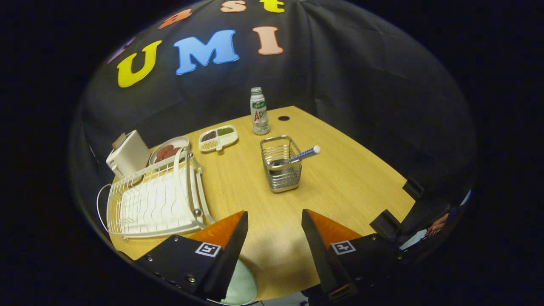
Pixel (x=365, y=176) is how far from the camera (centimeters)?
Maybe 29.6 cm.
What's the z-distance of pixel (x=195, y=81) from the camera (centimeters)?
54.4 cm from the camera.
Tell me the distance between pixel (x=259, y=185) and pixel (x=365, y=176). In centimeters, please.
roughly 26.8 cm
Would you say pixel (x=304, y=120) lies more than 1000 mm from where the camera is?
No
